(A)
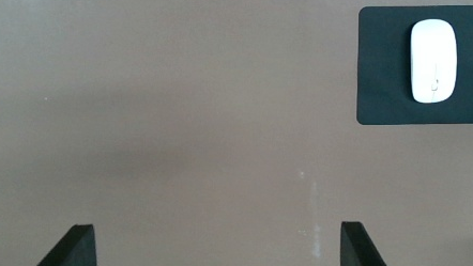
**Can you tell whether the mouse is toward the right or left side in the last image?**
right

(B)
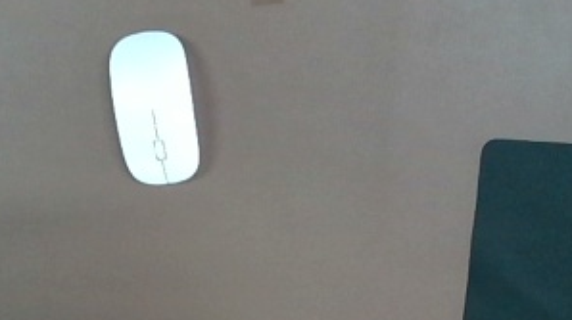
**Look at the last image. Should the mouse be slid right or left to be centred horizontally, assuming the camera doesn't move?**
right

